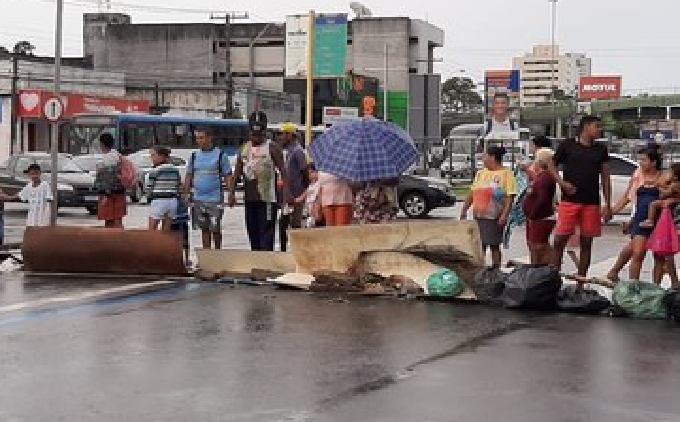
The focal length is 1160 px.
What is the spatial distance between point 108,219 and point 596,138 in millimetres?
7105

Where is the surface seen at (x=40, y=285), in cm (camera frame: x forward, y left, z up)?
(1318, 340, -84)

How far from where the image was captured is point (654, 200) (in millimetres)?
12255

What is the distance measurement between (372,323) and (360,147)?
11.3 ft

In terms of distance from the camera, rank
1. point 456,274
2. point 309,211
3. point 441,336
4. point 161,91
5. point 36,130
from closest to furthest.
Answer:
point 441,336 < point 456,274 < point 309,211 < point 36,130 < point 161,91

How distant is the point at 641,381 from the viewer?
315 inches

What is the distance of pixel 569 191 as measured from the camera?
40.5 feet

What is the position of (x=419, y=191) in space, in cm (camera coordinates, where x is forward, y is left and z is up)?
(2755, -187, 48)

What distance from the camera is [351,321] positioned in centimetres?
1063

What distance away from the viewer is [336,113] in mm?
46437

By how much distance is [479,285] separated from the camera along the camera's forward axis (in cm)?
1173

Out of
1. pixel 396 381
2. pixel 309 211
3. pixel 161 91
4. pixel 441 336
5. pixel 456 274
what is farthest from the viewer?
pixel 161 91

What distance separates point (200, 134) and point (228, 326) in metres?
4.97

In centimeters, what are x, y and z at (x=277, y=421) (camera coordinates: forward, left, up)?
(665, 35, -118)

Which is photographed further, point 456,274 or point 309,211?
point 309,211

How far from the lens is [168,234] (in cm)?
1375

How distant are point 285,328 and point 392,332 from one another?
94 cm

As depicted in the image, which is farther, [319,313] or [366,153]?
[366,153]

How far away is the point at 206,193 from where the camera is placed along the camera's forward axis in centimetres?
1550

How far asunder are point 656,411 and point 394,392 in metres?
1.59

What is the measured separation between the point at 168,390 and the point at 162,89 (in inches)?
2789

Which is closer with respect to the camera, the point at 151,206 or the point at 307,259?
the point at 307,259

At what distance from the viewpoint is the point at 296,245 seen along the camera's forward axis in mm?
12871
